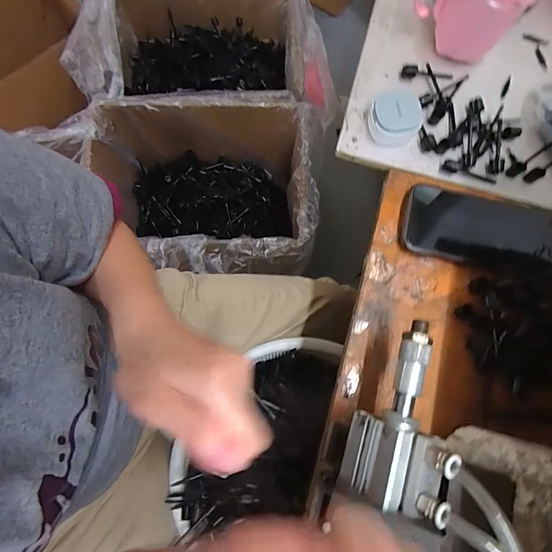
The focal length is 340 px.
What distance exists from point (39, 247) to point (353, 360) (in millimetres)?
283

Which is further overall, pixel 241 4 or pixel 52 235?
pixel 241 4

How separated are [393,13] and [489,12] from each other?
13.6cm

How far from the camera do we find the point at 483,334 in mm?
339

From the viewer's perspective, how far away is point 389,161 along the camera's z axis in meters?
0.39

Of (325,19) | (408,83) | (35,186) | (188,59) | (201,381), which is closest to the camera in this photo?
(201,381)

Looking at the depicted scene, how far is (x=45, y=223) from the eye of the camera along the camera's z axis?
0.23m

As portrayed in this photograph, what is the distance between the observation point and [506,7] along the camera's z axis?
341mm

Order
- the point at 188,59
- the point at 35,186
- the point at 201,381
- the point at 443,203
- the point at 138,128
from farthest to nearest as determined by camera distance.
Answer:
the point at 188,59 > the point at 138,128 > the point at 443,203 > the point at 35,186 > the point at 201,381

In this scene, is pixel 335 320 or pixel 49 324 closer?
pixel 49 324

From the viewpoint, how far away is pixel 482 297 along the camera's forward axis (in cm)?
34.7

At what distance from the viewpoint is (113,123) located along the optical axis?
0.75 metres

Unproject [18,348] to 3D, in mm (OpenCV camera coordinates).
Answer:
(-163, 46, 217)

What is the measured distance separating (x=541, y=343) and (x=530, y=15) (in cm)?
41.5

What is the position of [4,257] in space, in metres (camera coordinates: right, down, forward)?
(-0.160, -0.011, 0.202)

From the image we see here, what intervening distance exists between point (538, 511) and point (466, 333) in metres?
0.15

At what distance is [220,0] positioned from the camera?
80.6 centimetres

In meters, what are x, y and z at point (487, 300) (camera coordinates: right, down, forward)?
(0.214, 0.025, 0.346)

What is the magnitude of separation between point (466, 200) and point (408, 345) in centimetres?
29.5

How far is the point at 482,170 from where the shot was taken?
1.275 feet

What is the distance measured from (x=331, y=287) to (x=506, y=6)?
392 millimetres

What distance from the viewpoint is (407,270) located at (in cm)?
36.2

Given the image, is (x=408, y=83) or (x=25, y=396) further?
(x=408, y=83)
